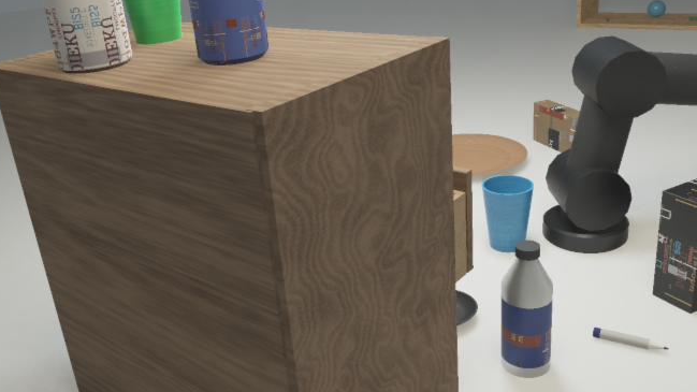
Point <443, 194> — depth? Use centimeters.
Answer: The camera is 72 cm from point <443, 194>.
What distance is the bottle at <526, 314> from the camera at? Use centimeters.
Answer: About 89 cm.
What's the camera's distance to the can at <83, 10>? Use centimeters.
Answer: 65 cm.
